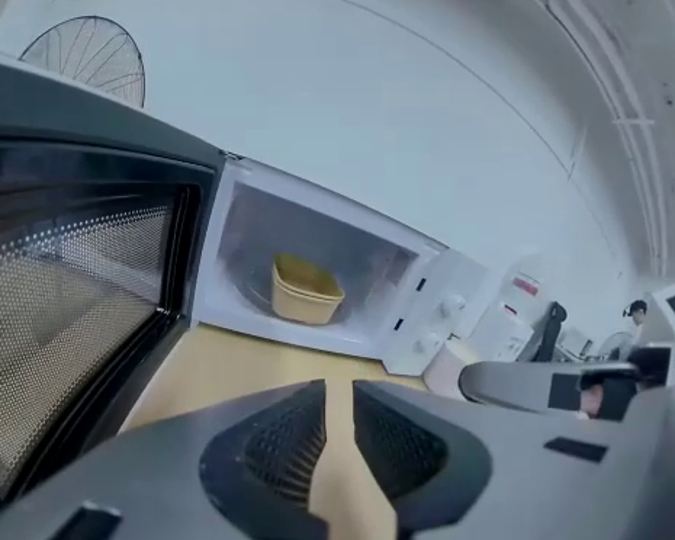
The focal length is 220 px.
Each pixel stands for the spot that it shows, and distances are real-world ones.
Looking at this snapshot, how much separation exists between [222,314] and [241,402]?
0.863ft

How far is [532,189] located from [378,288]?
65.51 inches

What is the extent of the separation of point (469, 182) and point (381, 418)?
1407mm

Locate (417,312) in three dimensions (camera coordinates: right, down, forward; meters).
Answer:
(0.137, 0.074, 0.360)

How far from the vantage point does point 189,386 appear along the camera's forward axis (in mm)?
214

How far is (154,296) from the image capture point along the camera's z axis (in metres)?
0.196

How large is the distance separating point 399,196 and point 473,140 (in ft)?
3.991

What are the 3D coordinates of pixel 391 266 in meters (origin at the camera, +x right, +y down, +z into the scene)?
(0.100, -0.007, 0.401)

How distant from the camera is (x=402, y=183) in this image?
292mm

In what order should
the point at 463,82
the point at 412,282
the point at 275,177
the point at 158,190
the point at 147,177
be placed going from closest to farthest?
1. the point at 147,177
2. the point at 158,190
3. the point at 275,177
4. the point at 412,282
5. the point at 463,82

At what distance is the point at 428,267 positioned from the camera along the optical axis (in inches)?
13.68

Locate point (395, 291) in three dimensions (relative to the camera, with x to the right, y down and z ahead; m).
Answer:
(0.100, 0.036, 0.368)

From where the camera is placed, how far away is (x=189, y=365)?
241 mm

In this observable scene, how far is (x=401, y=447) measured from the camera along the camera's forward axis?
71 mm

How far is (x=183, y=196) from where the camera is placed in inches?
7.20

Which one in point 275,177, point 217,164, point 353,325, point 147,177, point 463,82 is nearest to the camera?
point 147,177

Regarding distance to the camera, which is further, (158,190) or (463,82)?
(463,82)

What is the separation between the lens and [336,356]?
0.389 m

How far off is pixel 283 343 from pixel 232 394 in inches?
5.45

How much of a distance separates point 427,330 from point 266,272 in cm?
34.6

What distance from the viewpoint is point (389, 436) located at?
0.078 meters

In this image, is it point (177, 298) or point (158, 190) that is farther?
point (177, 298)

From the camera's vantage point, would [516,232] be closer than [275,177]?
No
